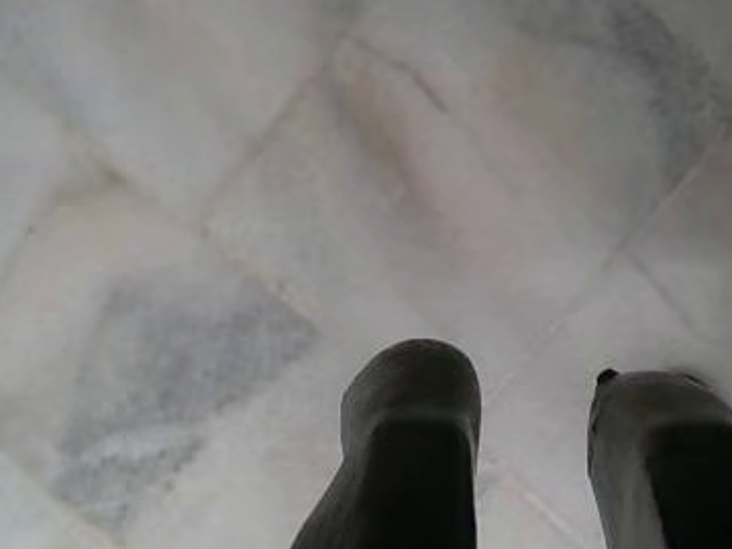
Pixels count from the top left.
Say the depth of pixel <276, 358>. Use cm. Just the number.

67.5

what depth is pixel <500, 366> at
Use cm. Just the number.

63.1

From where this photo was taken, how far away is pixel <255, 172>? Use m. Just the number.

0.682

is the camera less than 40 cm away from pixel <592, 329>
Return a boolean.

False

